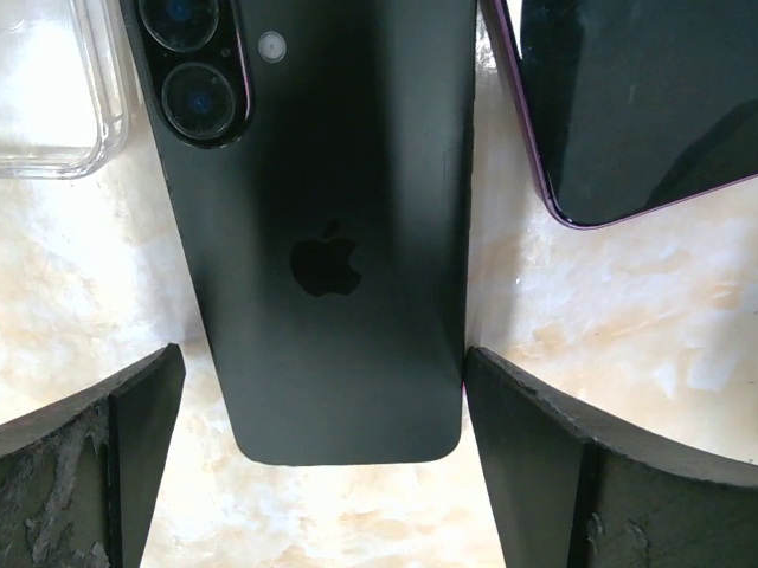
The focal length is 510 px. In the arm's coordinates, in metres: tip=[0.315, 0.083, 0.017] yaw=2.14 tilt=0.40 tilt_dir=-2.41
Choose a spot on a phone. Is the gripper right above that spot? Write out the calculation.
Phone: pixel (309, 94)
Where the gripper would land: (323, 357)
Offset right in the image ~ -0.001 m
Offset up in the image ~ 0.074 m
Image right, in the arm's axes = (cos(yaw), sin(yaw)) = (cos(2.14), sin(2.14)) = (-0.539, 0.842)
Image up, in the arm's axes = (-sin(yaw), cos(yaw)) = (-0.842, -0.539)
Move = offset right * image right + offset up * image up = -0.001 * (-0.539, 0.842) + 0.074 * (-0.842, -0.539) = (-0.062, -0.041) m
Goal = tip + move = (0.315, 0.083) + (-0.062, -0.041) = (0.253, 0.042) m
Distance to move = sqrt((-0.062)**2 + (-0.041)**2) = 0.074 m
Lined up (within 0.02 m)? 0.074 >= 0.02, so no
